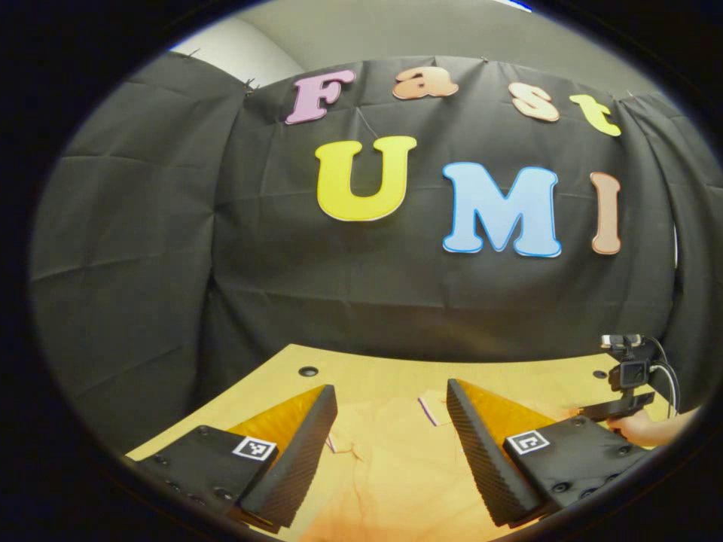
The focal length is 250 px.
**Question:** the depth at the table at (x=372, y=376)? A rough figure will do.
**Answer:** approx. 60 centimeters

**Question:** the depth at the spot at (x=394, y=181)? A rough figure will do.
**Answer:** approx. 72 centimeters

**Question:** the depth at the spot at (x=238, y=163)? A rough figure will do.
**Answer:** approx. 87 centimeters

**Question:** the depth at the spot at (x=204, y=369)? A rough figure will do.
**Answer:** approx. 92 centimeters

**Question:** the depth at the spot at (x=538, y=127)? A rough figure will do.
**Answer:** approx. 53 centimeters

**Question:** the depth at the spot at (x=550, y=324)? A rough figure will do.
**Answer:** approx. 59 centimeters

